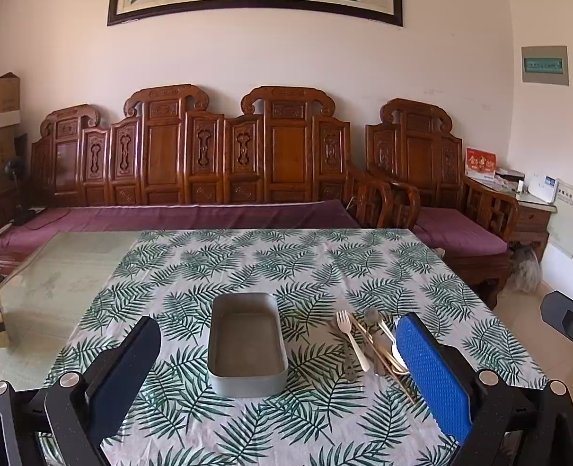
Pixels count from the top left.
How far away does the spot at (247, 243) sit from the point where this was shot?
A) 9.7 ft B) 2.9 ft C) 5.3 ft
Answer: B
The spot at (286, 147) is how far from the camera?
A) 5.1 ft B) 8.6 ft C) 3.0 ft D) 1.8 ft
Answer: A
What distance is there between the spot at (286, 147) and the spot at (237, 22)?
A) 2.7 ft B) 1.3 ft
Answer: A
